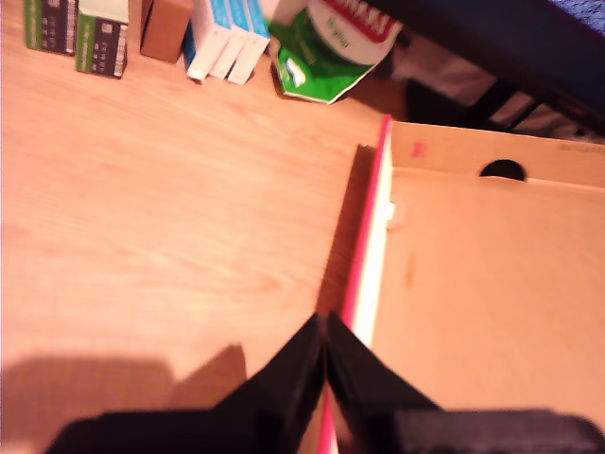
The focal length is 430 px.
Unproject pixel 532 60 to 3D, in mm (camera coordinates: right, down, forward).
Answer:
(190, -152, 372)

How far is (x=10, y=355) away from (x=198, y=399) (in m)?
0.093

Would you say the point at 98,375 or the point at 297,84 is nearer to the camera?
the point at 98,375

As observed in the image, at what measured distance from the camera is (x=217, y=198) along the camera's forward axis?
1.038ft

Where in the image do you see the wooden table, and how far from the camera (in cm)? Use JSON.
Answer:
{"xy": [162, 200], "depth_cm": 29.4}

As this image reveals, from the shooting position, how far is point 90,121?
0.995 ft

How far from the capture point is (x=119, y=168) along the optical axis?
0.292m

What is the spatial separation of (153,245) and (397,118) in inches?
13.00

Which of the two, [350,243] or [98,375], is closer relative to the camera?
[98,375]

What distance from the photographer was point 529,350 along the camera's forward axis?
0.931 feet

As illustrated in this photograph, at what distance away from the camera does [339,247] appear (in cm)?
34.2

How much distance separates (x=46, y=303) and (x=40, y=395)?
48 millimetres

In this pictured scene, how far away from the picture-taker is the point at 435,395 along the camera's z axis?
0.259 metres

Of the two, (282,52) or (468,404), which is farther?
(282,52)

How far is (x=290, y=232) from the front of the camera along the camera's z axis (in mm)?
328

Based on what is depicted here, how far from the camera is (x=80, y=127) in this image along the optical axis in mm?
297

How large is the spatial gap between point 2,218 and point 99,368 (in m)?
0.103

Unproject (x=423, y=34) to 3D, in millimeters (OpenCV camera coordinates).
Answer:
(96, -175, 373)
